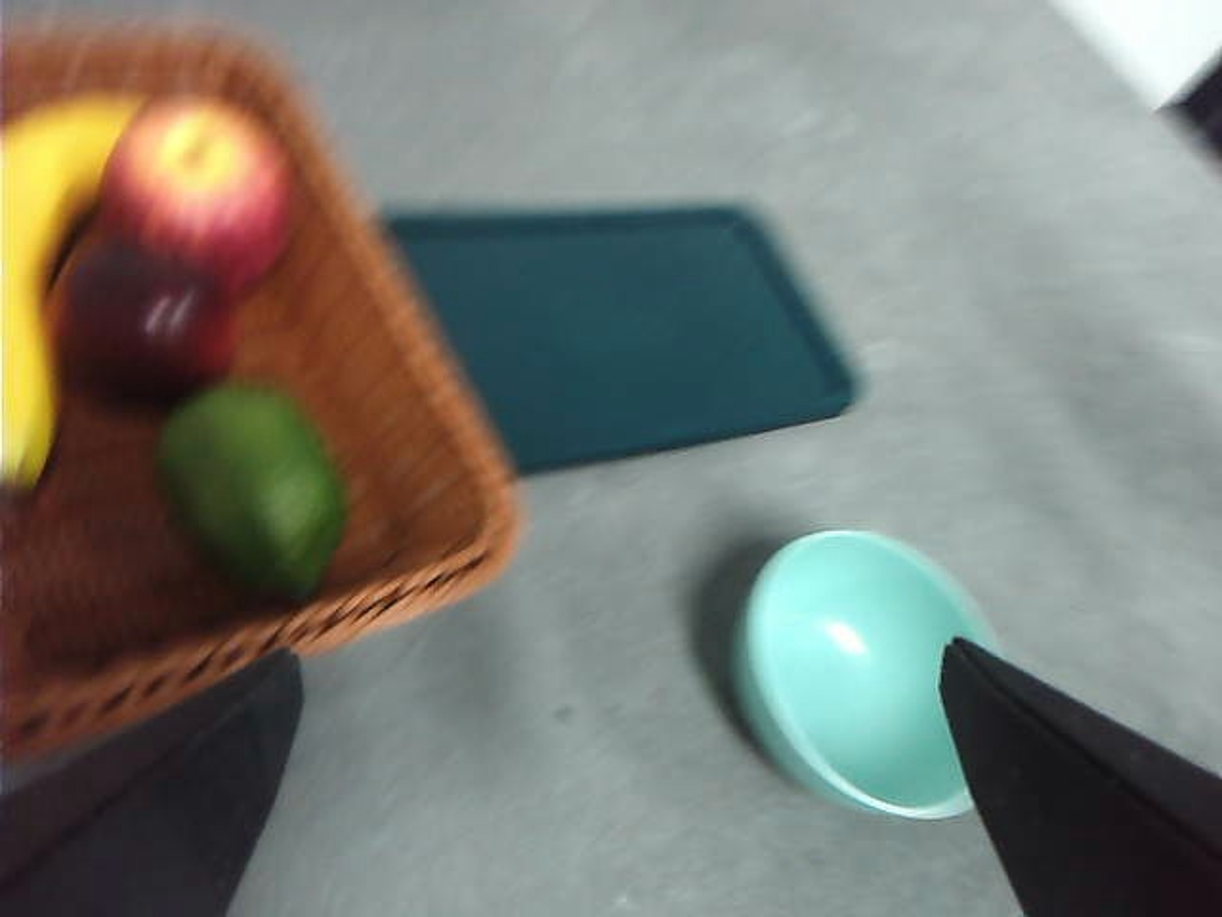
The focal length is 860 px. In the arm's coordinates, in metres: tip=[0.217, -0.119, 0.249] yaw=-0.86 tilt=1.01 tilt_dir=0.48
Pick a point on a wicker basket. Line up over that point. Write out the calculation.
Wicker basket: pixel (121, 621)
Spot straight below the gripper: (405, 907)
Error right in the picture ~ -0.113 m
Error up in the picture ~ 0.086 m
Picture right, in the arm's axes = (cos(yaw), sin(yaw)) = (cos(-0.86), sin(-0.86)) = (0.652, -0.758)
Picture up, in the arm's axes = (-sin(yaw), cos(yaw)) = (0.758, 0.652)
Move = error right * picture right + error up * picture up = -0.113 * (0.652, -0.758) + 0.086 * (0.758, 0.652) = (-0.008, 0.142) m
New position = tip + move = (0.217, -0.119) + (-0.008, 0.142) = (0.209, 0.023) m
Distance to move = sqrt((-0.008)**2 + 0.142**2) = 0.142 m
Lined up before the move (within 0.02 m)? 0.142 >= 0.02, so no
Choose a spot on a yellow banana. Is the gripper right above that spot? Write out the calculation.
Yellow banana: pixel (58, 144)
Spot straight below the gripper: (405, 907)
Error right in the picture ~ -0.188 m
Error up in the picture ~ 0.271 m
Picture right, in the arm's axes = (cos(yaw), sin(yaw)) = (cos(-0.86), sin(-0.86)) = (0.652, -0.758)
Picture up, in the arm's axes = (-sin(yaw), cos(yaw)) = (0.758, 0.652)
Move = error right * picture right + error up * picture up = -0.188 * (0.652, -0.758) + 0.271 * (0.758, 0.652) = (0.083, 0.319) m
New position = tip + move = (0.217, -0.119) + (0.083, 0.319) = (0.300, 0.200) m
Distance to move = sqrt(0.083**2 + 0.319**2) = 0.330 m
Lined up (within 0.02 m)? 0.330 >= 0.02, so no
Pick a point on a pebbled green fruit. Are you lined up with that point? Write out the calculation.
Pebbled green fruit: pixel (252, 482)
Spot straight below the gripper: (405, 907)
Error right in the picture ~ -0.076 m
Error up in the picture ~ 0.116 m
Picture right, in the arm's axes = (cos(yaw), sin(yaw)) = (cos(-0.86), sin(-0.86)) = (0.652, -0.758)
Picture up, in the arm's axes = (-sin(yaw), cos(yaw)) = (0.758, 0.652)
Move = error right * picture right + error up * picture up = -0.076 * (0.652, -0.758) + 0.116 * (0.758, 0.652) = (0.038, 0.133) m
New position = tip + move = (0.217, -0.119) + (0.038, 0.133) = (0.255, 0.014) m
Distance to move = sqrt(0.038**2 + 0.133**2) = 0.138 m
Lined up (within 0.02 m)? 0.138 >= 0.02, so no
